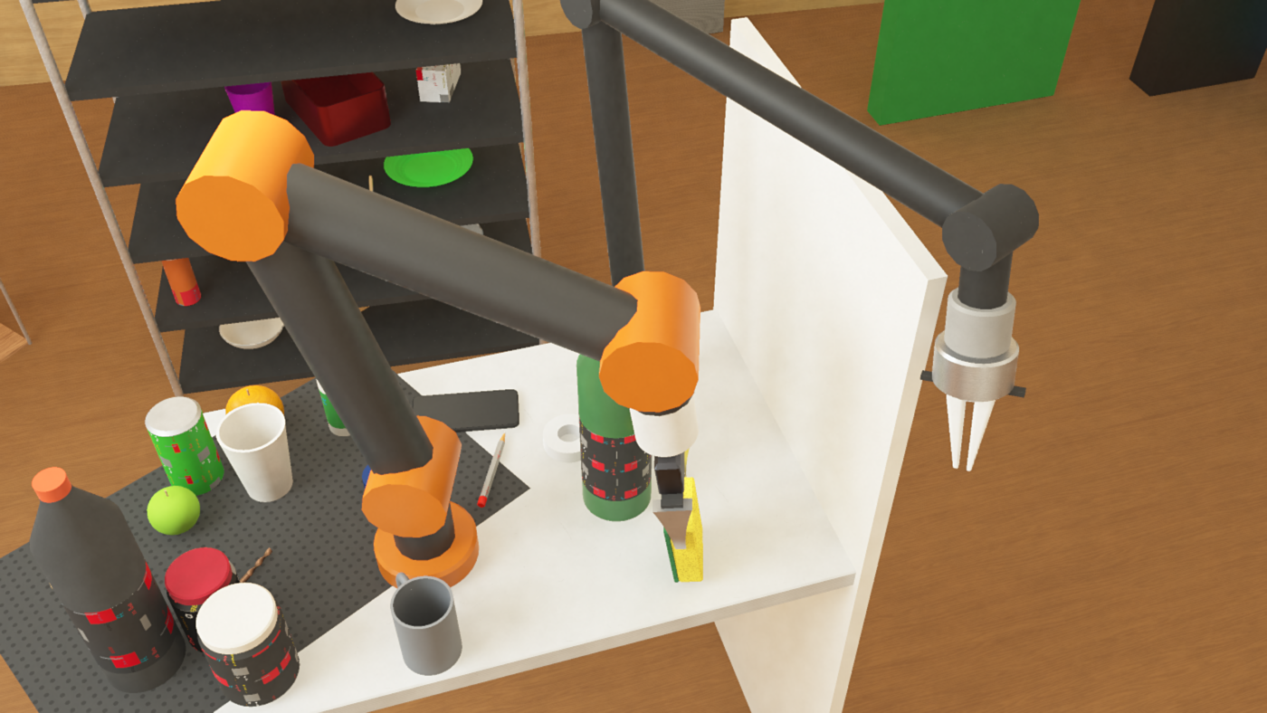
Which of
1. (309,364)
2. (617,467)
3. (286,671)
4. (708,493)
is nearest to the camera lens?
(309,364)

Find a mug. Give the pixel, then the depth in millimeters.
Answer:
(424, 609), 1310 millimeters

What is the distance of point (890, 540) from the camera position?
2295 mm

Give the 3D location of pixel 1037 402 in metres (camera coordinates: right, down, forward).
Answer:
(0.900, 0.102, 2.571)

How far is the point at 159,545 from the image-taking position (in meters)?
1.418

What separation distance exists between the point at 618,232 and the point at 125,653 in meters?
0.720

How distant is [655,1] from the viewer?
3.641m

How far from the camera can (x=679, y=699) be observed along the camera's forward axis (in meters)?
2.043

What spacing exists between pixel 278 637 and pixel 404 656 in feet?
0.464

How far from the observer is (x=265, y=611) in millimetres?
1209

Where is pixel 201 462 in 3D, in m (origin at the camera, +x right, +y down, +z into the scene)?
(-0.539, 0.133, 1.440)

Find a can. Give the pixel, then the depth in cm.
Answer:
[185,444], 140.7 cm

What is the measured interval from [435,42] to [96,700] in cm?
135.6

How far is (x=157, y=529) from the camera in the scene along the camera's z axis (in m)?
1.406

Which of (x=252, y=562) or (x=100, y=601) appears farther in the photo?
(x=252, y=562)

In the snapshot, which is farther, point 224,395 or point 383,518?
point 224,395

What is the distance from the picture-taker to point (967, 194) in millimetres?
999

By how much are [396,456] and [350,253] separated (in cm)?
28.3

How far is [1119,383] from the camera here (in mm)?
2613
